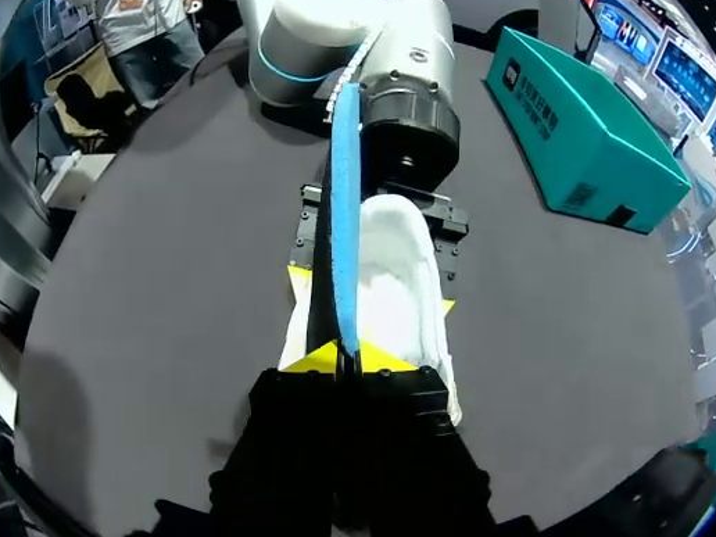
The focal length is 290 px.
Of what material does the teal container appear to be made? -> Cardboard or thin plastic
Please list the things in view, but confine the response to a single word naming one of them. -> Table
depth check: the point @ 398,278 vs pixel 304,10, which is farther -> pixel 304,10
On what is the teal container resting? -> The teal container is resting on the grey tabletop.
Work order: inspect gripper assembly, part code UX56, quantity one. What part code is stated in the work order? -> UX56
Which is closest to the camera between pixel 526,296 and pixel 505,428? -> pixel 505,428
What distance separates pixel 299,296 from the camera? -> approx. 17.8 centimeters
